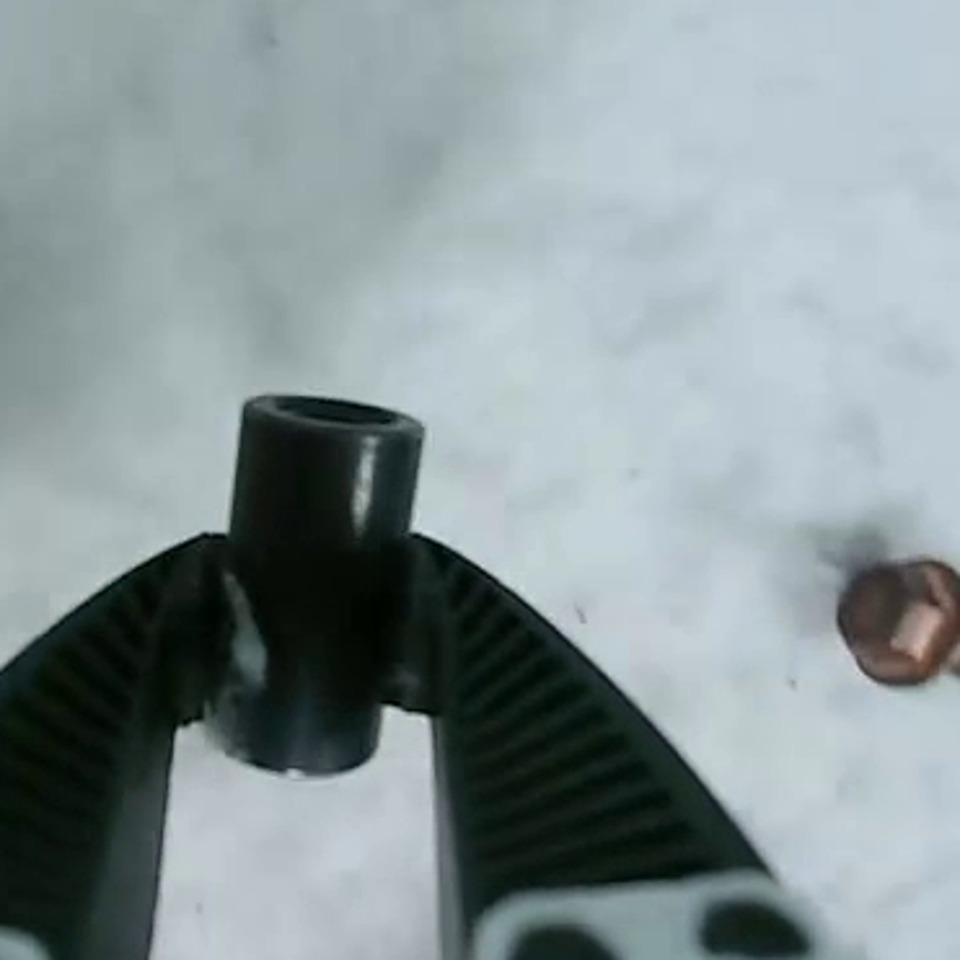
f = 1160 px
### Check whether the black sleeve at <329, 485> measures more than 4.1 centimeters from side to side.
no

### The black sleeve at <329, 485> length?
4.0 centimeters

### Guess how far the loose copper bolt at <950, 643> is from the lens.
15.8 centimeters

